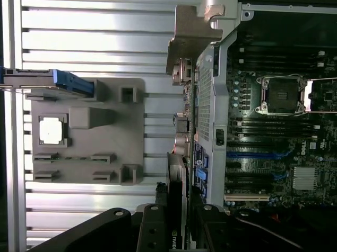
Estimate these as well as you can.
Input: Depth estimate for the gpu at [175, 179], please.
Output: approx. 0.138 m
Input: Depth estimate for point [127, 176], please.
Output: approx. 0.393 m
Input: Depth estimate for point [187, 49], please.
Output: approx. 0.125 m
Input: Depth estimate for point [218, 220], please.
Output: approx. 0.094 m
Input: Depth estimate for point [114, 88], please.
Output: approx. 0.406 m
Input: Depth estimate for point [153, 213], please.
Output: approx. 0.100 m
